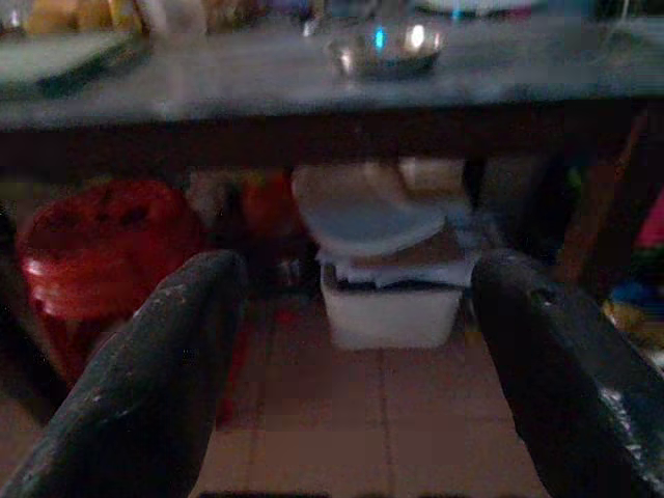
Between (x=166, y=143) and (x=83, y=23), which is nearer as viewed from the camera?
(x=166, y=143)

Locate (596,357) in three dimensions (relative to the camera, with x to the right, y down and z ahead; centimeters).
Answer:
(3.8, 1.6, 6.1)

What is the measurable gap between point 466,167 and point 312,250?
43.8cm

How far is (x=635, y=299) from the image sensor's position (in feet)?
2.711

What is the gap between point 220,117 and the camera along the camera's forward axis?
43.8 centimetres

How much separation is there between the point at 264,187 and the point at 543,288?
1.009 metres

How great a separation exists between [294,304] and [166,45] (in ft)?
2.241

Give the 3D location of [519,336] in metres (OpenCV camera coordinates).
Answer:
(0.034, 0.016, 0.077)

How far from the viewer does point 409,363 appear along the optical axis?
0.980 metres

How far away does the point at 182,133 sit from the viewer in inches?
17.75

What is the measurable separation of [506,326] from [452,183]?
3.246 feet

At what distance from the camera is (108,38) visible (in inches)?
24.43

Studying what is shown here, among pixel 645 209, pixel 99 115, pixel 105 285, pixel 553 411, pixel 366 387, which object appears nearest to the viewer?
pixel 553 411

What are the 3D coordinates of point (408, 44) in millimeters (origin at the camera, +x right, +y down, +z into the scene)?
(85, -241, 496)

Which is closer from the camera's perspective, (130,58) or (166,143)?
(166,143)

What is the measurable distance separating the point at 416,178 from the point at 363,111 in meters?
0.612

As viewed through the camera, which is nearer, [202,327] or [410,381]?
[202,327]

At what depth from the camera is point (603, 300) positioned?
2.063ft

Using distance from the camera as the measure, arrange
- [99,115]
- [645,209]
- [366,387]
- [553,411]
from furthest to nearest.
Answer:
[366,387] > [645,209] > [99,115] > [553,411]

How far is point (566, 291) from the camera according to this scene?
73 millimetres

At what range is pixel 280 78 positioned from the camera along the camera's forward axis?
0.470m

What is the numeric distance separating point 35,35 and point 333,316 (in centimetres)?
74.1

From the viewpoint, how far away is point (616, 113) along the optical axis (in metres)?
0.450
